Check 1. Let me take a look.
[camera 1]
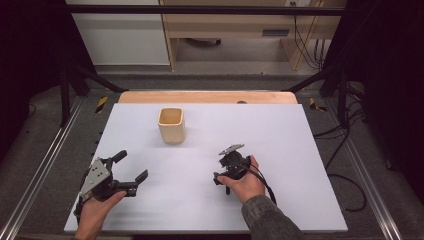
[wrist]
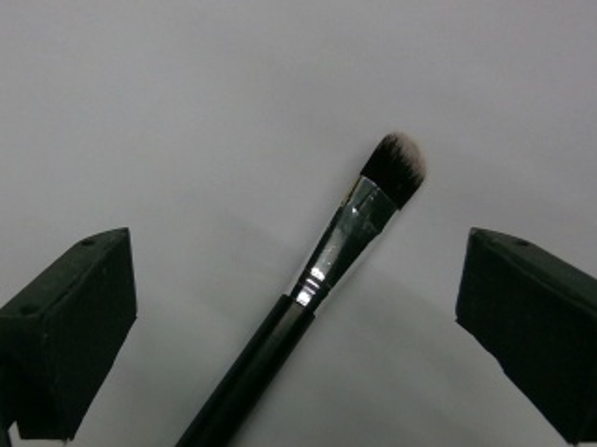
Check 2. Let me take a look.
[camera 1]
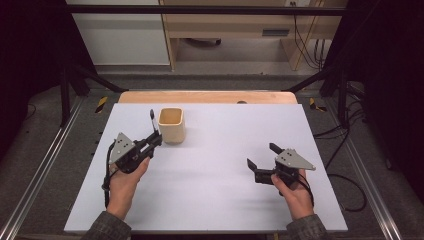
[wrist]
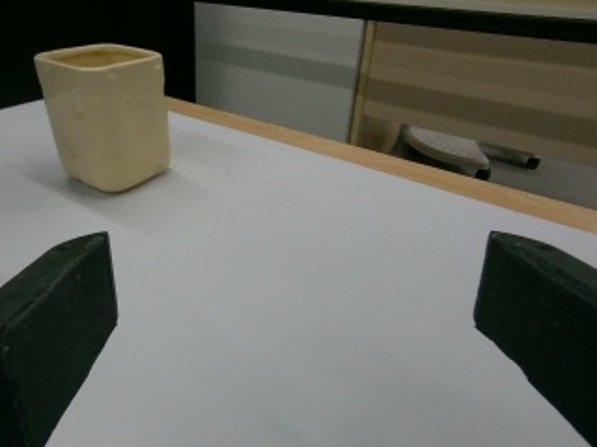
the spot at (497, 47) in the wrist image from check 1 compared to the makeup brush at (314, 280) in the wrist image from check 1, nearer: the makeup brush at (314, 280) in the wrist image from check 1
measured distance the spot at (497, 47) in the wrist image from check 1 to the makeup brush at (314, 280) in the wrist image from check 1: 120 mm
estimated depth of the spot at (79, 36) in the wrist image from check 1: 143 mm
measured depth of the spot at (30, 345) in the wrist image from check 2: 60 mm
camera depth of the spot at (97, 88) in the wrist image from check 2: 289 mm
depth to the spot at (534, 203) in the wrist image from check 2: 427 mm
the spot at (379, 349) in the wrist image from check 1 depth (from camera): 127 mm
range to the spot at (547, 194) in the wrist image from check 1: 150 mm
